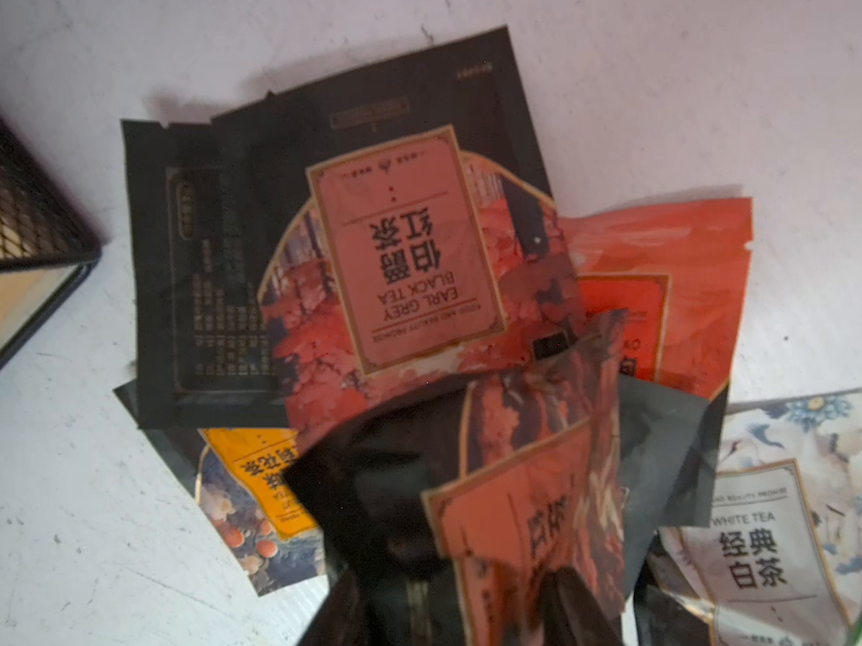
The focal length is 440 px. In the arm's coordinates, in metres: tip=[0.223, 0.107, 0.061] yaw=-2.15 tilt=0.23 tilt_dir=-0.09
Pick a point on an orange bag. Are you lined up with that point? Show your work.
Orange bag: at (259, 476)
Going straight down, the gripper lands at: (476, 595)
Gap right in the picture: about -0.081 m
Gap up in the picture: about -0.008 m (measured parallel to the ground, though from here the point appears above the landing spot)
Picture right, in the arm's axes = (cos(yaw), sin(yaw)) = (cos(-2.15), sin(-2.15)) = (-0.547, -0.837)
Picture up, in the arm's axes = (-sin(yaw), cos(yaw)) = (0.837, -0.547)
Move = gap right * picture right + gap up * picture up = -0.081 * (-0.547, -0.837) + (-0.008) * (0.837, -0.547) = (0.038, 0.072) m
Goal = tip + move = (0.223, 0.107) + (0.038, 0.072) = (0.261, 0.179) m
Distance to move = sqrt(0.038^2 + 0.072^2) = 0.081 m
Lined up (within 0.02 m)? 0.081 >= 0.02, so no
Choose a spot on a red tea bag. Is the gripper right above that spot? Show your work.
Red tea bag: at (526, 516)
Going straight down, the gripper lands at: (476, 595)
Gap right in the picture: about 0.010 m
Gap up in the picture: about 0.027 m
Picture right, in the arm's axes = (cos(yaw), sin(yaw)) = (cos(-2.15), sin(-2.15)) = (-0.547, -0.837)
Picture up, in the arm's axes = (-sin(yaw), cos(yaw)) = (0.837, -0.547)
Move = gap right * picture right + gap up * picture up = 0.010 * (-0.547, -0.837) + 0.027 * (0.837, -0.547) = (0.017, -0.023) m
Goal = tip + move = (0.223, 0.107) + (0.017, -0.023) = (0.240, 0.084) m
Distance to move = sqrt(0.017^2 + (-0.023)^2) = 0.029 m
Lined up (within 0.02 m)? 0.029 >= 0.02, so no
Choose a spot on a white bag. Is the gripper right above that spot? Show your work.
White bag: at (760, 537)
Going straight down, the gripper lands at: (476, 595)
Gap right in the picture: about 0.085 m
Gap up in the picture: about -0.017 m (measured parallel to the ground, though from here the point appears above the landing spot)
Picture right, in the arm's axes = (cos(yaw), sin(yaw)) = (cos(-2.15), sin(-2.15)) = (-0.547, -0.837)
Picture up, in the arm's axes = (-sin(yaw), cos(yaw)) = (0.837, -0.547)
Move = gap right * picture right + gap up * picture up = 0.085 * (-0.547, -0.837) + (-0.017) * (0.837, -0.547) = (-0.061, -0.062) m
Goal = tip + move = (0.223, 0.107) + (-0.061, -0.062) = (0.162, 0.045) m
Distance to move = sqrt((-0.061)^2 + (-0.062)^2) = 0.087 m
Lined up (within 0.02 m)? 0.087 >= 0.02, so no
